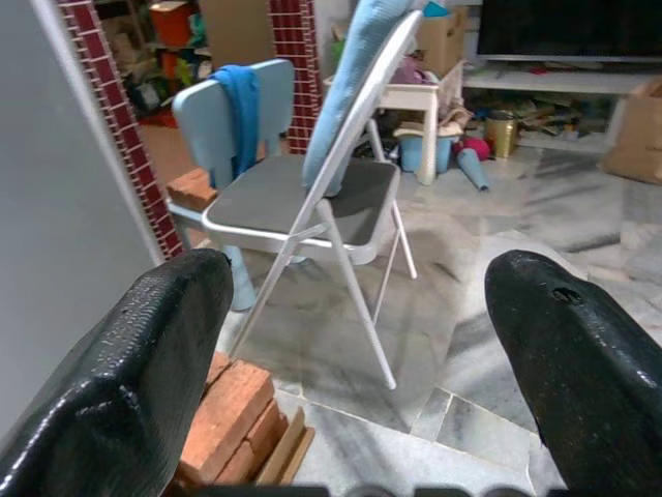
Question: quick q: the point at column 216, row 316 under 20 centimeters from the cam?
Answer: Yes

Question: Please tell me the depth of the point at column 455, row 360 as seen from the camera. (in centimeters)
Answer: About 103.2 centimeters

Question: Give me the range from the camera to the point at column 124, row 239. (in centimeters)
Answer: About 56.8 centimeters

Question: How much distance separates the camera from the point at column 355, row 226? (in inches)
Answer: About 32.9 inches

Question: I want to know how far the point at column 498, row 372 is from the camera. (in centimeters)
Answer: About 99.4 centimeters

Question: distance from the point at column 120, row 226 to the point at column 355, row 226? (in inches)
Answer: About 16.8 inches

